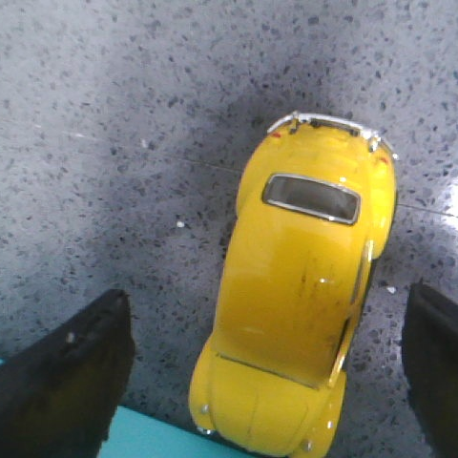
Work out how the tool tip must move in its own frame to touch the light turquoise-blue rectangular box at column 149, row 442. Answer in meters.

0.037 meters left / 0.055 meters down / 0.023 meters forward.

